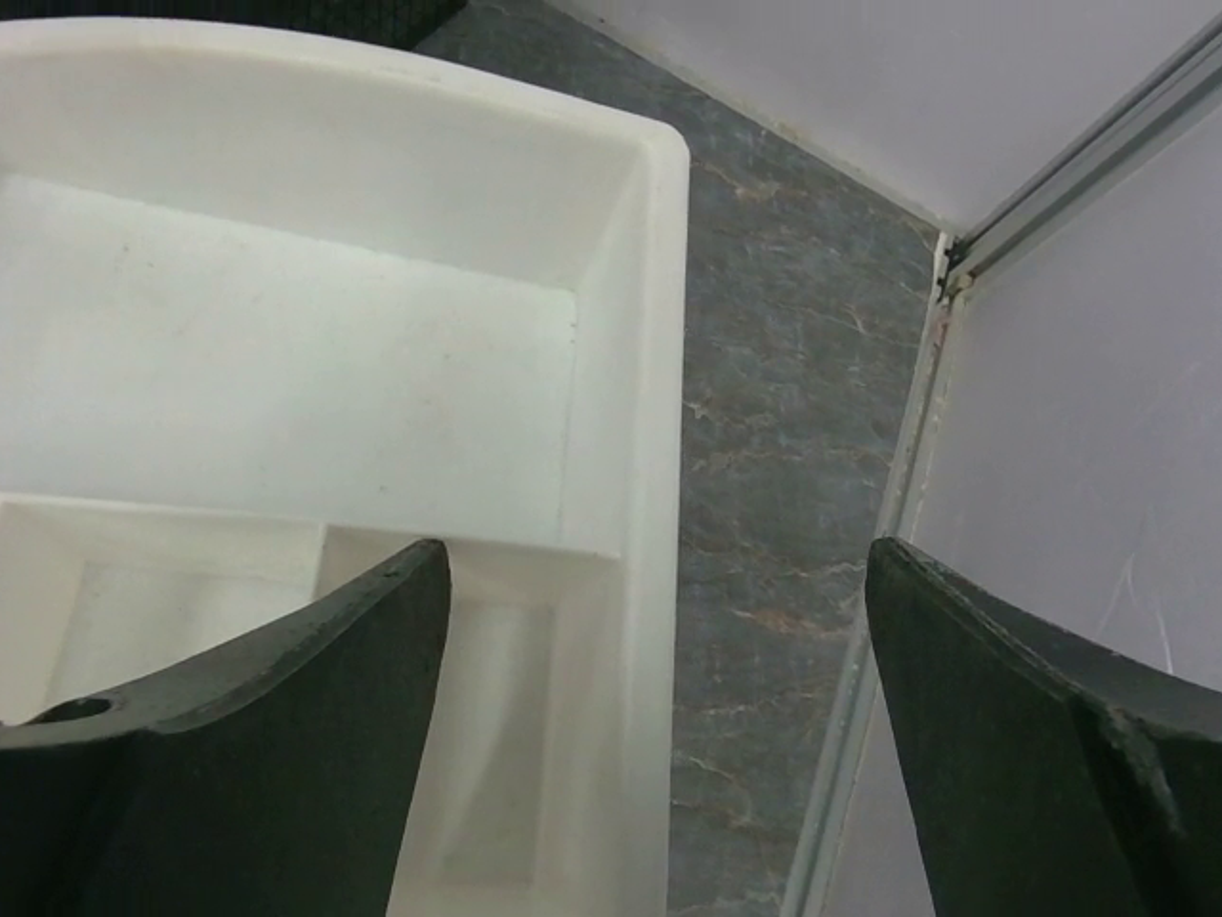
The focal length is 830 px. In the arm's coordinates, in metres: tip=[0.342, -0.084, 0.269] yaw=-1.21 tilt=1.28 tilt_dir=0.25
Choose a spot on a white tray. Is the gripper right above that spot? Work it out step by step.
White tray: at (273, 262)
Spot straight below the gripper: (653, 556)
Gap right in the image ≈ -0.081 m
Gap up in the image ≈ 0.080 m
Image right, in the arm's axes = (cos(yaw), sin(yaw)) = (cos(-1.21), sin(-1.21)) = (0.353, -0.936)
Image up, in the arm's axes = (-sin(yaw), cos(yaw)) = (0.936, 0.353)
Move = gap right · image right + gap up · image up = -0.081 · (0.353, -0.936) + 0.080 · (0.936, 0.353) = (0.046, 0.104) m
New position = tip + move = (0.342, -0.084) + (0.046, 0.104) = (0.388, 0.020) m
Distance to move = √(0.046² + 0.104²) = 0.114 m
Lined up (within 0.02 m)? 0.114 ≥ 0.02, so no
